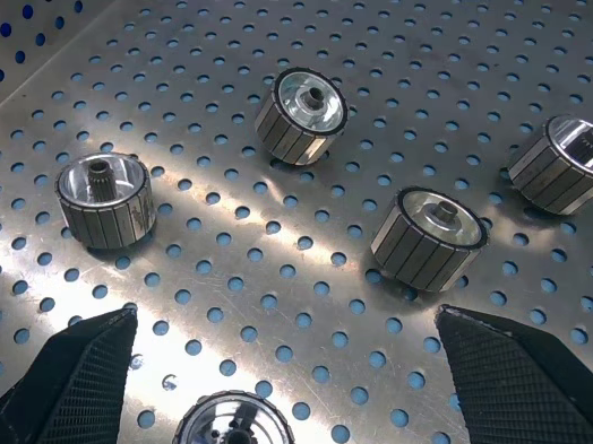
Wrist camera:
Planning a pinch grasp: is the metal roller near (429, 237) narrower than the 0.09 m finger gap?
Yes

